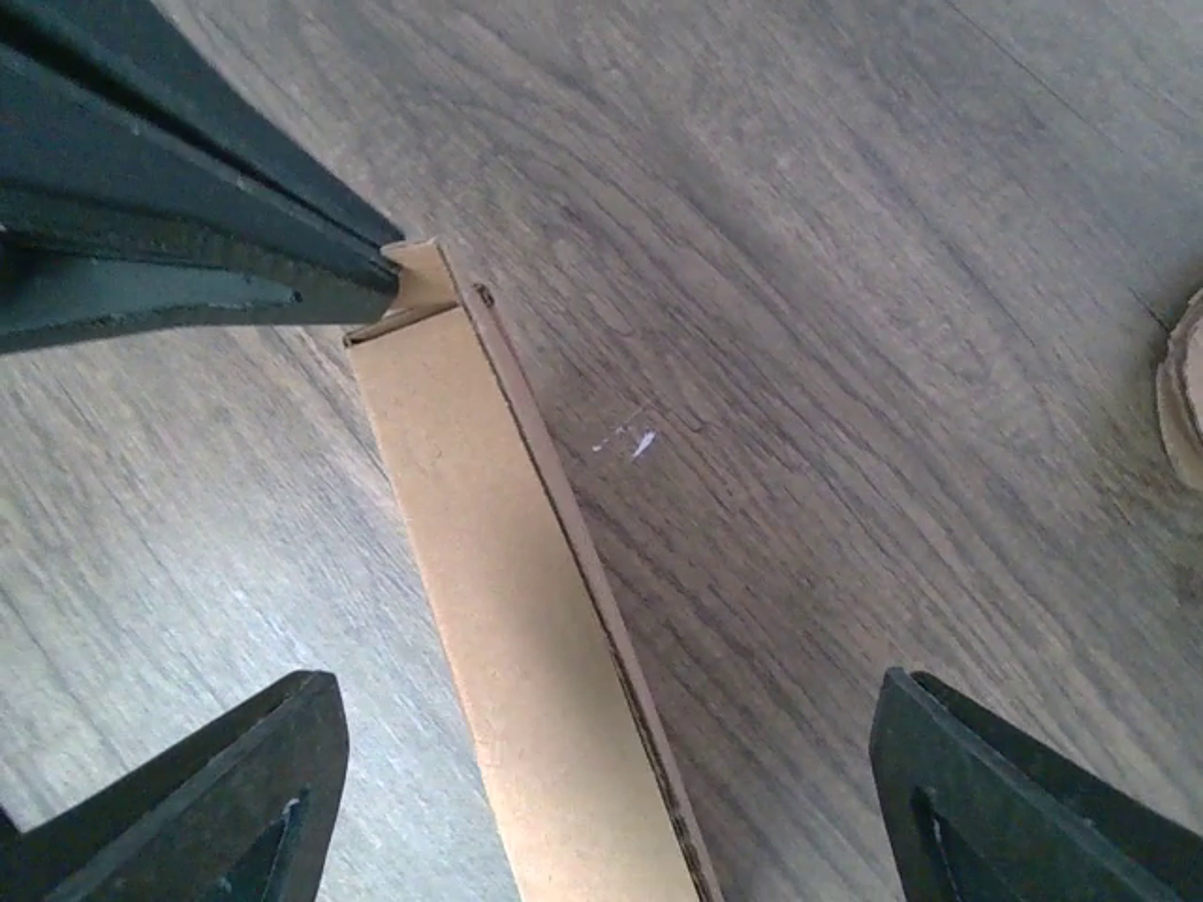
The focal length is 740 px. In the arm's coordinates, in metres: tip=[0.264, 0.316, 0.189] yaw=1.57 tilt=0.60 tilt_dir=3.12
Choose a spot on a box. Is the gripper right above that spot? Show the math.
Box: at (583, 778)
Where the gripper would land: (607, 673)
Offset right in the image ≈ -0.004 m
Offset up in the image ≈ -0.018 m
Image right, in the arm's axes = (cos(yaw), sin(yaw)) = (cos(1.57), sin(1.57)) = (0.001, 1.000)
Image up, in the arm's axes = (-sin(yaw), cos(yaw)) = (-1.000, 0.001)
Move = offset right · image right + offset up · image up = -0.004 · (0.001, 1.000) + (-0.018) · (-1.000, 0.001) = (0.018, -0.004) m
Target = tip + move = (0.264, 0.316) + (0.018, -0.004) = (0.282, 0.312) m
Distance to move = √(0.018² + (-0.004)²) = 0.018 m
Lined up (within 0.02 m)? 0.018 < 0.02, so yes
